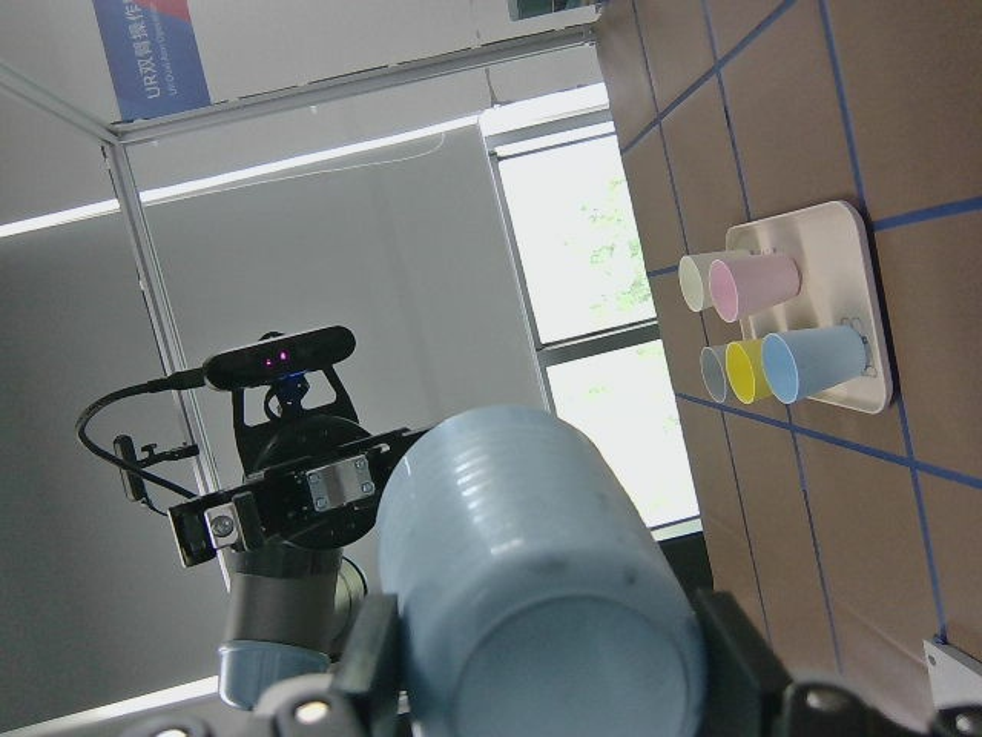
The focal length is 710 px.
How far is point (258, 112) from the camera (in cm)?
145.9
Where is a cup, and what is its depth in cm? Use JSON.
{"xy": [806, 361], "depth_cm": 71.3}
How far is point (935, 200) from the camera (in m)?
0.586
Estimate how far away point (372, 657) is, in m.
0.125
